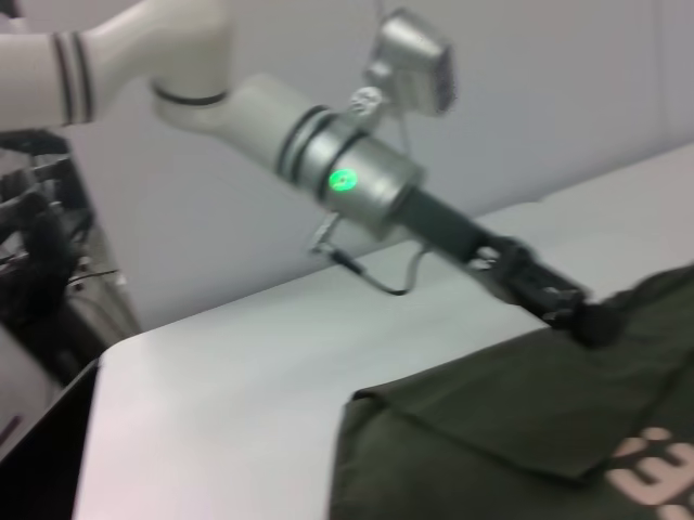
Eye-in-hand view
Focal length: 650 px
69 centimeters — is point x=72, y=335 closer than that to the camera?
no

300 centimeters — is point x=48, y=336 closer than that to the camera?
yes

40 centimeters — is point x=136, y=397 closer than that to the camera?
no

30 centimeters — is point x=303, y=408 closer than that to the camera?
no

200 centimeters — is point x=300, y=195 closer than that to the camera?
yes

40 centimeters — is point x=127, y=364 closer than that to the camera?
no

